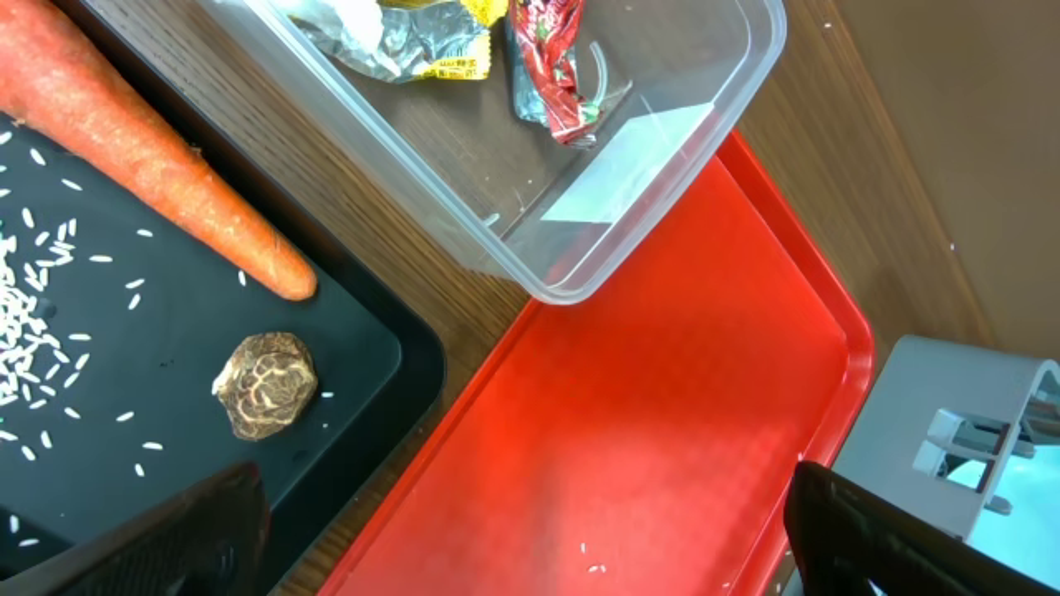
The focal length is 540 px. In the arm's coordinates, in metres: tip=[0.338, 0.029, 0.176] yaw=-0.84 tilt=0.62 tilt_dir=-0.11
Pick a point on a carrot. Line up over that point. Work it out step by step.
Carrot: pixel (68, 96)
Going straight down, the gripper lands at: (349, 348)
Gap right in the image: about -0.095 m
Gap up in the image: about 0.096 m
Image right, in the arm's axes = (cos(yaw), sin(yaw)) = (cos(-0.84), sin(-0.84)) = (0.667, -0.745)
Image up, in the arm's axes = (-sin(yaw), cos(yaw)) = (0.745, 0.667)
Move = gap right * image right + gap up * image up = -0.095 * (0.667, -0.745) + 0.096 * (0.745, 0.667) = (0.008, 0.135) m
Target = tip + move = (0.338, 0.029) + (0.008, 0.135) = (0.346, 0.164) m
Distance to move = sqrt(0.008^2 + 0.135^2) = 0.135 m
Already lined up (within 0.02 m)? 0.135 >= 0.02, so no
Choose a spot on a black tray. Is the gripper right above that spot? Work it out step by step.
Black tray: pixel (159, 346)
Going straight down, the gripper lands at: (349, 348)
Gap right in the image: about -0.077 m
Gap up in the image: about 0.006 m
Image right, in the arm's axes = (cos(yaw), sin(yaw)) = (cos(-0.84), sin(-0.84)) = (0.667, -0.745)
Image up, in the arm's axes = (-sin(yaw), cos(yaw)) = (0.745, 0.667)
Move = gap right * image right + gap up * image up = -0.077 * (0.667, -0.745) + 0.006 * (0.745, 0.667) = (-0.047, 0.061) m
Target = tip + move = (0.338, 0.029) + (-0.047, 0.061) = (0.291, 0.090) m
Distance to move = sqrt((-0.047)^2 + 0.061^2) = 0.077 m
Lined up (within 0.02 m)? 0.077 >= 0.02, so no
